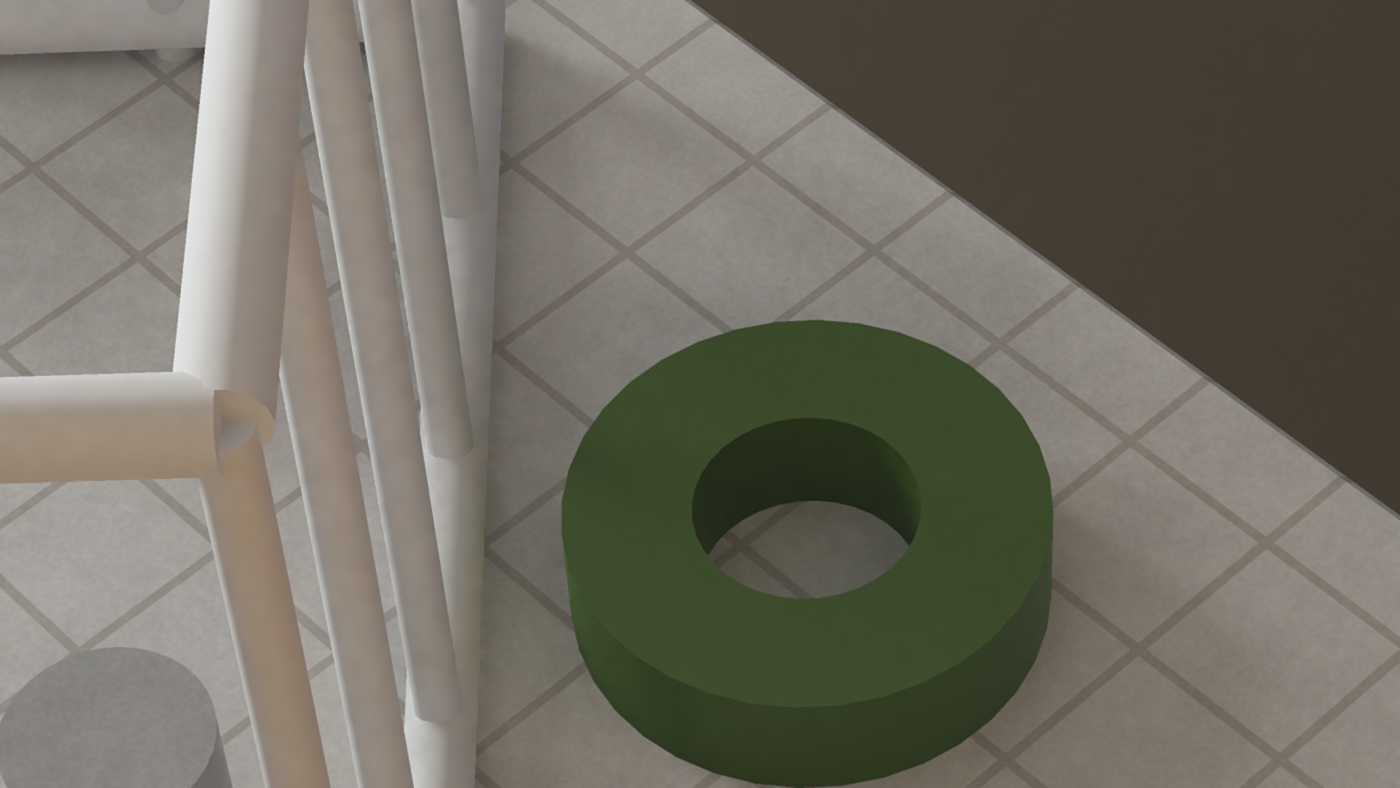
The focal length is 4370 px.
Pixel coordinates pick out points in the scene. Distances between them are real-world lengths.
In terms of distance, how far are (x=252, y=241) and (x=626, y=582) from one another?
0.634ft

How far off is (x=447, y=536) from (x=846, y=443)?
2.29 inches

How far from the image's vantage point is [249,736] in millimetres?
611

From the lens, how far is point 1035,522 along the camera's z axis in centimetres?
60.4

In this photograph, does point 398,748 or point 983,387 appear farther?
point 983,387

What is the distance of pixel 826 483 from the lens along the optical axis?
629 mm

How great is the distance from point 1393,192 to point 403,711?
0.511 metres

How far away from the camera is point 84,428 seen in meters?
0.402

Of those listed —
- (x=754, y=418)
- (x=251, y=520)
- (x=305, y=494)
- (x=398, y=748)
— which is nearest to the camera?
(x=251, y=520)

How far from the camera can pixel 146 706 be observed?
0.567 meters

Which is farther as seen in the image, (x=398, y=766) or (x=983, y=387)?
(x=983, y=387)

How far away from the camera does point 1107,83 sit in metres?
1.139

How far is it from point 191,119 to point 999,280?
131mm

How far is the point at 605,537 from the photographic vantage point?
60.6cm

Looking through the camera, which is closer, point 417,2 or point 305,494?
point 305,494

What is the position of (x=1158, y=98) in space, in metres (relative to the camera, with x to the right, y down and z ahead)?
(0.118, -0.076, 1.124)

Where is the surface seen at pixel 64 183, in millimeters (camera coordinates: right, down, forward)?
(-99, -33, 680)

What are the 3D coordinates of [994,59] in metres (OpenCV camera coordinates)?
(0.079, -0.090, 1.175)

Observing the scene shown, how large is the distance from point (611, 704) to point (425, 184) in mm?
80

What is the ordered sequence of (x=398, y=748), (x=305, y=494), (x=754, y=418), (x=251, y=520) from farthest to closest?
(x=754, y=418) > (x=398, y=748) > (x=305, y=494) > (x=251, y=520)

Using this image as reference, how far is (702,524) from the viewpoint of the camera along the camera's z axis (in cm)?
62.0

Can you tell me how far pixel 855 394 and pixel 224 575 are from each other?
21.2 cm

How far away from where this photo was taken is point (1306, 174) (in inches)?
43.02
